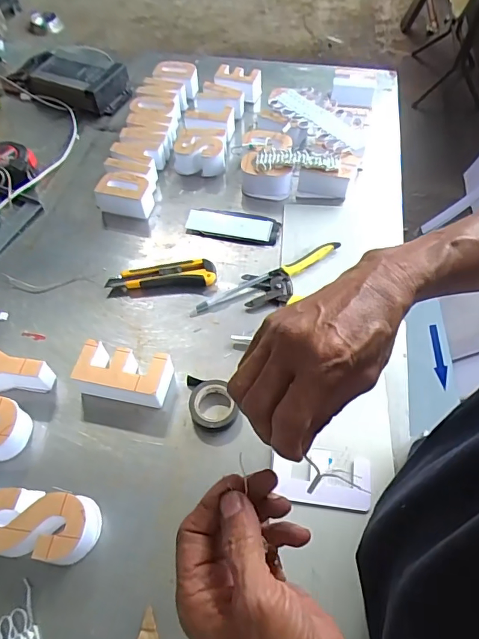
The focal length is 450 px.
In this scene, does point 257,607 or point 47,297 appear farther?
point 47,297

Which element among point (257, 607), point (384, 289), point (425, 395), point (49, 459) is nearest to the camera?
point (257, 607)

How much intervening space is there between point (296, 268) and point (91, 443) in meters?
0.366

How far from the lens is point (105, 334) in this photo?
627 mm

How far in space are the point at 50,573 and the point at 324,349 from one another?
16.01 inches

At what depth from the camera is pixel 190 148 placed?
2.542 ft

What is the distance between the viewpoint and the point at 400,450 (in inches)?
20.88

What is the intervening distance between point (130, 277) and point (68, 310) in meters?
0.099

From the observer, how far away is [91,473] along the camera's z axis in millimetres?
524

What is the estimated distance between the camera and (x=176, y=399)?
57.4 centimetres

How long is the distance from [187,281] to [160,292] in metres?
0.043

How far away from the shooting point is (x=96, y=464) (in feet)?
1.735

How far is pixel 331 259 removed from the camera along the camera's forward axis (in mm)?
688

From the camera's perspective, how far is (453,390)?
1318 mm

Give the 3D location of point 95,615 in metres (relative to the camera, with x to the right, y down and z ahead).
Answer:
(-0.144, 0.296, 0.452)

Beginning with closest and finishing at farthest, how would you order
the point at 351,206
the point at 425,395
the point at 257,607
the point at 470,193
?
the point at 257,607
the point at 351,206
the point at 425,395
the point at 470,193

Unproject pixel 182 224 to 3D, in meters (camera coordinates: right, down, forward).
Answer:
(-0.092, -0.152, 0.726)

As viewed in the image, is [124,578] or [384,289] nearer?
[384,289]

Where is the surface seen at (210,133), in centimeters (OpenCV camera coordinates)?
(-5.0, -32.5, 78.8)

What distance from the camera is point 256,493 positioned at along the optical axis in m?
0.287

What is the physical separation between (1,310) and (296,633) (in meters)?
0.583

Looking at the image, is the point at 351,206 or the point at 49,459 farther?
the point at 351,206

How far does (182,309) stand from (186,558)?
0.412 metres
